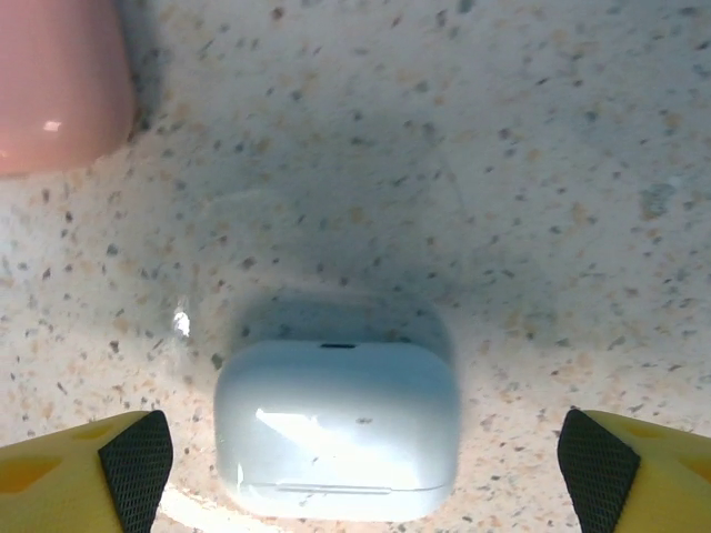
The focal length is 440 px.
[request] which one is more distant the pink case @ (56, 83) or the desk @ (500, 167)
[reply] desk
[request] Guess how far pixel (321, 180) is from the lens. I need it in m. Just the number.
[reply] 0.104
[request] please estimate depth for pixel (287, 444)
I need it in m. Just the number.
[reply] 0.097
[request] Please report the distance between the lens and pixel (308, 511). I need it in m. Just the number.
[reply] 0.102
